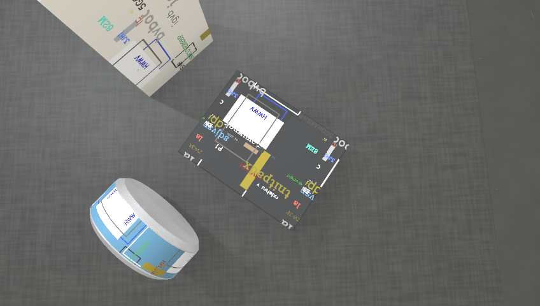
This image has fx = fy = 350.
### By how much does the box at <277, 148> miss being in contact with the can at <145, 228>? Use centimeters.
4.1

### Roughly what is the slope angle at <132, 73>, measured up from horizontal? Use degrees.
90

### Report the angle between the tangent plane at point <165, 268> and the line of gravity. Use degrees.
32

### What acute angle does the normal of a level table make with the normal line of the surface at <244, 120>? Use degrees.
0

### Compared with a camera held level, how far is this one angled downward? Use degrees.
82

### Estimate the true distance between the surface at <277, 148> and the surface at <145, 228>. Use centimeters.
12.3

